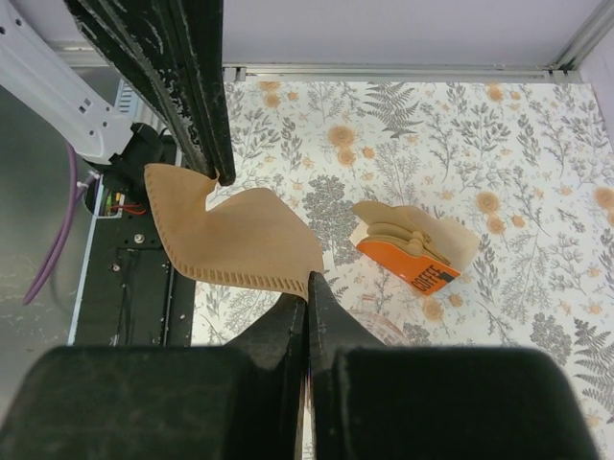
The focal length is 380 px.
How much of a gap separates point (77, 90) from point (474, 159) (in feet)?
1.903

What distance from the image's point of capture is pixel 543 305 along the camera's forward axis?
0.556 metres

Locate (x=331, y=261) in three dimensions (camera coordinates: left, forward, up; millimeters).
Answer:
(-31, 571, -41)

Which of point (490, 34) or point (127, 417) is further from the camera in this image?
point (490, 34)

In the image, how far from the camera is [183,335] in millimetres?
534

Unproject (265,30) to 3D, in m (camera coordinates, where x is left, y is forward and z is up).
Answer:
(0.082, 0.676, 0.370)

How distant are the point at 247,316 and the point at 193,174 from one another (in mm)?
441

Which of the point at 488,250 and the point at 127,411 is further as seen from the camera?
the point at 488,250

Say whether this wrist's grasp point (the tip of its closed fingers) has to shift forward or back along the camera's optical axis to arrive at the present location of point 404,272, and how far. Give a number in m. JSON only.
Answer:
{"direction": "forward", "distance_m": 0.386}

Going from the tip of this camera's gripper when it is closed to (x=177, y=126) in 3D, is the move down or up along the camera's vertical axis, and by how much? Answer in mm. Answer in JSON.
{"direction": "up", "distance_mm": 55}

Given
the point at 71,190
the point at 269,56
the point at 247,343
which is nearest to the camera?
the point at 247,343

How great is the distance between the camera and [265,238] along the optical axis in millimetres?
133

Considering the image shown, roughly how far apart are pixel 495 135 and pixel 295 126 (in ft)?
1.154

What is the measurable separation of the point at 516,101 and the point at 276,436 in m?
0.781

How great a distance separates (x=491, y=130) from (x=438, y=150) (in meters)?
0.108

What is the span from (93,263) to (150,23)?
0.547 meters

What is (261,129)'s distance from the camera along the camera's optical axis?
64.8 cm

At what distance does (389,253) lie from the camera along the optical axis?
0.515 m

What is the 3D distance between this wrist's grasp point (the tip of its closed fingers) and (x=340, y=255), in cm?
42.8

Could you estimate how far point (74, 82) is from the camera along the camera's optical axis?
389 millimetres

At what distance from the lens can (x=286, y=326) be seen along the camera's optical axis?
0.294ft

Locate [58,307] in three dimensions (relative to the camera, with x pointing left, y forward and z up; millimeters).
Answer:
(365, 536, -106)

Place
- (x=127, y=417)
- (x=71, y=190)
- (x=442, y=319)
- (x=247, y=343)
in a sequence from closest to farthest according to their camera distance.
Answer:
(x=127, y=417) < (x=247, y=343) < (x=442, y=319) < (x=71, y=190)

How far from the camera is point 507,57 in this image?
737 millimetres

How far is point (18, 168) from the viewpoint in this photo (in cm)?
60.7

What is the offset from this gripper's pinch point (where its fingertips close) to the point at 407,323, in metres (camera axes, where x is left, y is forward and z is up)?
(-0.141, 0.394, -0.110)

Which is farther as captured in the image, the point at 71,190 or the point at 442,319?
the point at 71,190
